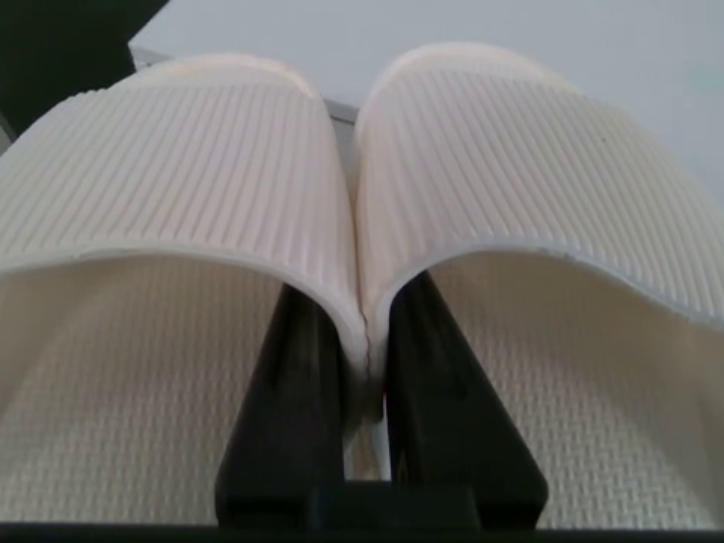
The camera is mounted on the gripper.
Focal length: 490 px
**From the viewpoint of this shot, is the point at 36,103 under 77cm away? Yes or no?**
yes

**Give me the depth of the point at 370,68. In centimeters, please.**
34.8cm

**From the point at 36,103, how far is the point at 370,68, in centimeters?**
38.0cm

